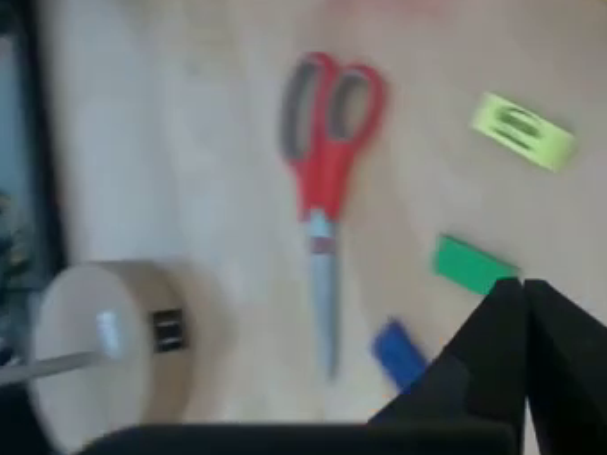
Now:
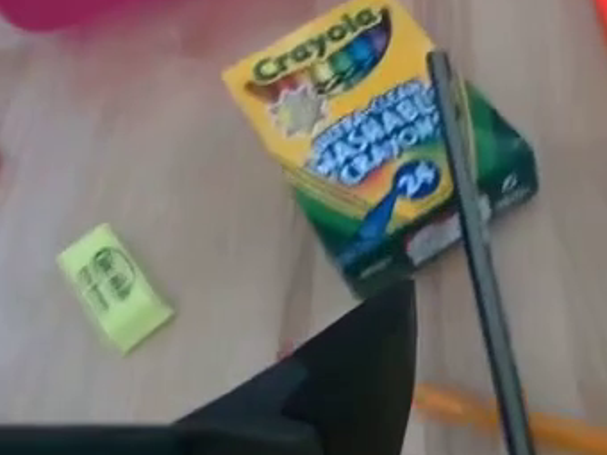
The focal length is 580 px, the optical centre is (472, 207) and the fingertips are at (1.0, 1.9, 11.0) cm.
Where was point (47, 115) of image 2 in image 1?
[391, 30]
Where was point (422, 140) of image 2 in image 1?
out of view
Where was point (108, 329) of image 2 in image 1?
[536, 160]
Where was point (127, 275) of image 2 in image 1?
[529, 122]
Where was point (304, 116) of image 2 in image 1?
out of view
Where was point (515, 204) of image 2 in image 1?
out of view
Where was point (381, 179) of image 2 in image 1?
out of view
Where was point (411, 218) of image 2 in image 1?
out of view
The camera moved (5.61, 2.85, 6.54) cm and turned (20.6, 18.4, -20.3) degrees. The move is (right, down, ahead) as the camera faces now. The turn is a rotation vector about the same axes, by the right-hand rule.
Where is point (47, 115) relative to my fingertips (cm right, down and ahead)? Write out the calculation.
Same point in image 1: (391, 30)
Lens distortion: small
Corrected for the turn = (391, 30) rotated by (-20.6, -18.4, 20.3) degrees = (232, 184)
Disparity in x = 232 − 47 = 185 px
Pixels from centre = 232 − 472 = -240 px
Depth = (focal length × move right − pixels from centre × move ahead) ÷ disparity = (580 × 5.61 − (-240) × 6.54) ÷ 185 = (3253.8 − (-1569.6)) ÷ 185 = 4823.4 ÷ 185 = 26.1 cm
Right of the camera ≈ -19.4 cm
Down from the camera ≈ -4.2 cm
From the fingertips = (right, down, depth) − fingertips = (-19.4, -4.2, 26.1) − (1.0, 1.9, 11.0) = (-20.4, -6.1, 15.1) cm
Between the fingers? no
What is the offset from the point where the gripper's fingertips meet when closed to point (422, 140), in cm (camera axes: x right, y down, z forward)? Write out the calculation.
Same point in image 1: out of view, so can't triangulate
Depth ≈ 19.0 cm
Right of the camera = (x − centre x) × depth ÷ focal length = (422 − 472) × 19.0 ÷ 580 = -1.6 cm
Down from the camera = (y − centre y) × depth ÷ focal length = (140 − 207) × 19.0 ÷ 580 = -2.2 cm
From the fingertips = (right, down, depth) − fingertips = (-1.6, -2.2, 19.0) − (1.0, 1.9, 11.0) = (-2.6, -4.1, 8.0) cm
Between the fingers? no
